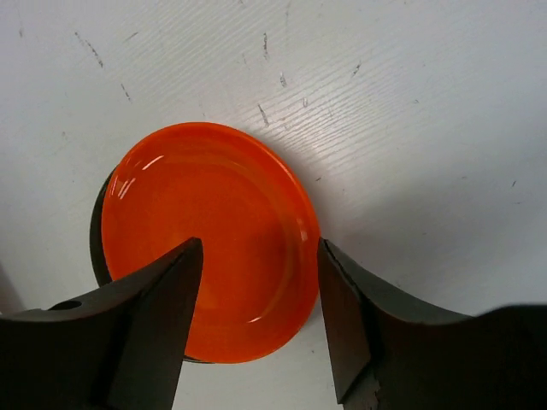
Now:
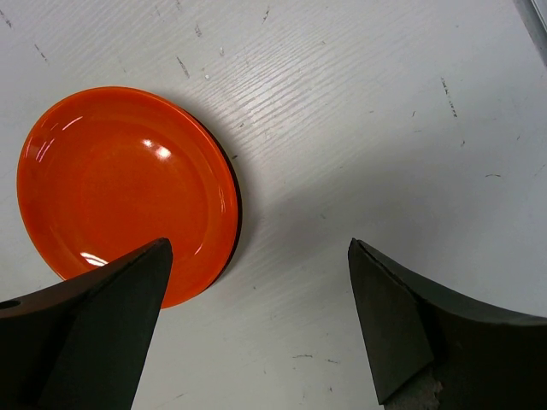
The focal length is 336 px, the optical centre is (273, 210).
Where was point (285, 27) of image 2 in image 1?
[376, 83]
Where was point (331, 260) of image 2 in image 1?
hidden
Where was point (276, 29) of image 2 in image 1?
[366, 84]
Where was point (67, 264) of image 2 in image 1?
hidden
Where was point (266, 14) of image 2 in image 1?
[356, 68]
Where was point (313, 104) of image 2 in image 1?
[399, 164]
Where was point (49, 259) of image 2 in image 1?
hidden
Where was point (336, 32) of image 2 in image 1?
[432, 91]
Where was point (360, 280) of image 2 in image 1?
on the gripper
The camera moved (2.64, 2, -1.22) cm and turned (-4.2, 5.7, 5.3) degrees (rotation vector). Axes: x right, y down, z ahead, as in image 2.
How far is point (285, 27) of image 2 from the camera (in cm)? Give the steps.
In image 1: (376, 83)
Lens distortion: small
Corrected for the turn = (376, 83) rotated by (4.2, -5.7, -5.3) degrees = (330, 50)
Parallax in x = 330 - 285 = 45 px
Pixels from centre = 330 - 273 = 57 px
Depth = (focal length × move right - pixels from centre × move ahead) / parallax = (336 × 2.64 - 57 × (-1.22)) / 45 = (887.04 - (-69.54)) / 45 = 956.58 / 45 = 21.3 cm
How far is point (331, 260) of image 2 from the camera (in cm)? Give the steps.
In image 1: hidden, so can't triangulate
Depth by eye ≈ 24.1 cm
